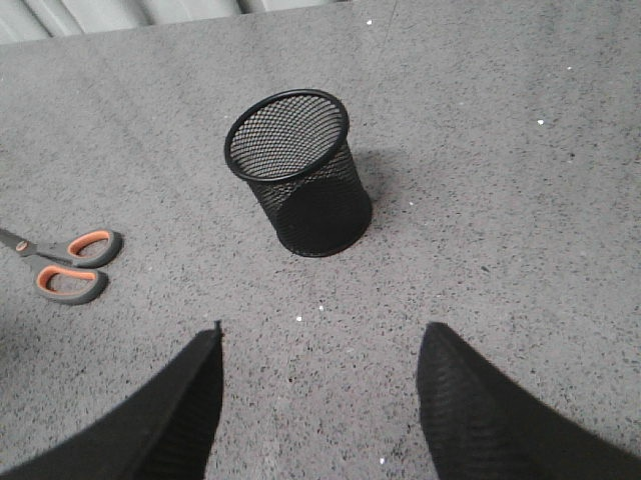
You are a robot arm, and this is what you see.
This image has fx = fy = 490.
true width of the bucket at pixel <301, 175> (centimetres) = 7
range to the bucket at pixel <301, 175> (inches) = 12
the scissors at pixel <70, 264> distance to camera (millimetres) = 455
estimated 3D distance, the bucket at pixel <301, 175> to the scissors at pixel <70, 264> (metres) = 0.27
